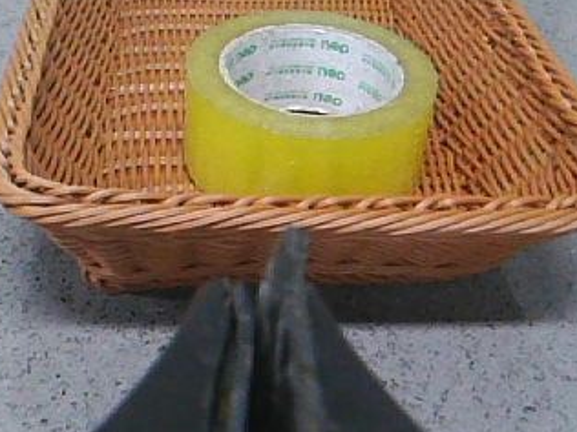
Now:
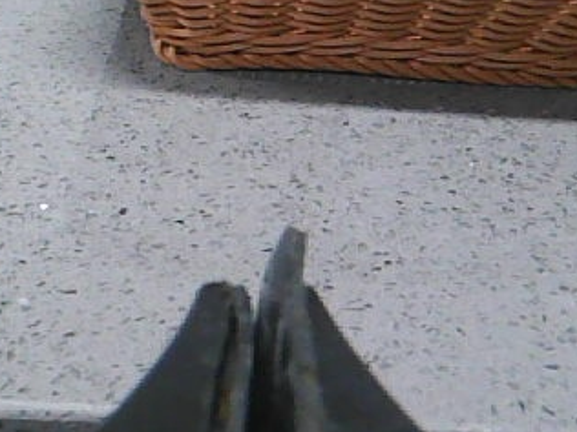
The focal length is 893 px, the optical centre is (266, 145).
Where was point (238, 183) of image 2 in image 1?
out of view
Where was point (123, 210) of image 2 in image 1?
out of view
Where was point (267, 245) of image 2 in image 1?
out of view
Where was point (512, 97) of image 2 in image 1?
[397, 297]
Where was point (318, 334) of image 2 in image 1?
on the gripper
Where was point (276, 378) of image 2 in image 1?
on the gripper
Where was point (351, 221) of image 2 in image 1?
out of view
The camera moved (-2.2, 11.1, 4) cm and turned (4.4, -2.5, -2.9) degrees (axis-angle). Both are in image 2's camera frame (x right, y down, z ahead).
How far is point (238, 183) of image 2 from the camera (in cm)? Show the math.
In image 1: out of view, so can't triangulate
Depth: about 25.8 cm
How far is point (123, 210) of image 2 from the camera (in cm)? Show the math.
In image 1: out of view, so can't triangulate
Depth: about 24.2 cm
